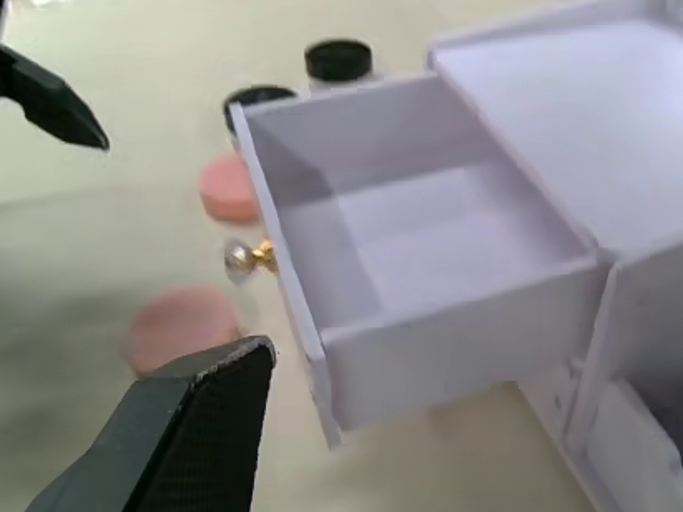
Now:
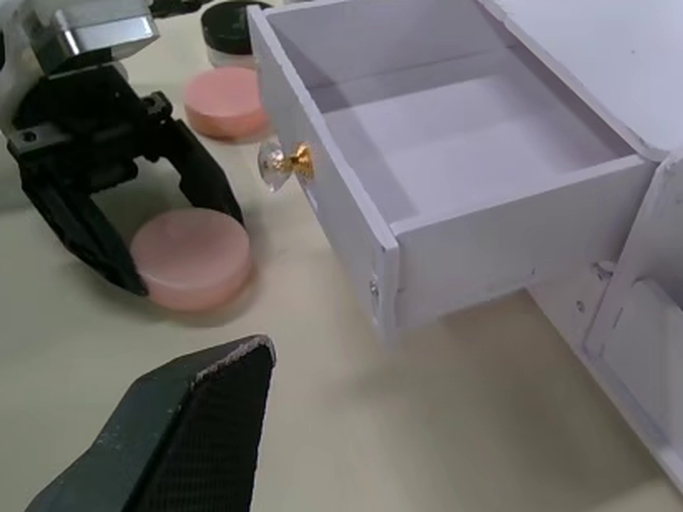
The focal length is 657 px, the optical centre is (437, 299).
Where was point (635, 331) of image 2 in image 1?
[609, 434]
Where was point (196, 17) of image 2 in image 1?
[222, 101]
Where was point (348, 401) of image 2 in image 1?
[321, 494]
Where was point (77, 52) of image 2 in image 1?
moved
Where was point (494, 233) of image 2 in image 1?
[440, 337]
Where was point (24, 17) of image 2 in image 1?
moved
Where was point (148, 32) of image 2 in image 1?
moved
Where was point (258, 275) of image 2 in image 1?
hidden
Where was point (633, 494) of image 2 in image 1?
out of view
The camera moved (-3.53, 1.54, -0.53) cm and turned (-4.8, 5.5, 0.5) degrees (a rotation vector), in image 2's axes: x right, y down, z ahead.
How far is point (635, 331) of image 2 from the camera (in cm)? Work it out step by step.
In image 1: (609, 434)
Lens distortion: small
Corrected for the turn = (609, 434) rotated by (4.8, -5.5, -0.5) degrees = (542, 374)
Disparity in x = 542 - 635 = -93 px
Pixels from centre = 542 - 437 = 105 px
Depth = (focal length * move right - pixels from centre * move ahead) / disparity = (657 * (-3.53) - 105 * (-0.53)) / (-93) = (-2319.21 - (-55.65)) / (-93) = -2263.56 / (-93) = 24.3 cm
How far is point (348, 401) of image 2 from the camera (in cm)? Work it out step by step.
In image 1: (321, 494)
Lens distortion: small
Corrected for the turn = (321, 494) rotated by (4.8, -5.5, -0.5) degrees = (259, 440)
Disparity in x = 259 - 348 = -89 px
Pixels from centre = 259 - 437 = -178 px
Depth = (focal length * move right - pixels from centre * move ahead) / disparity = (657 * (-3.53) - (-178) * (-0.53)) / (-89) = (-2319.21 - 94.34) / (-89) = -2413.55 / (-89) = 27.1 cm
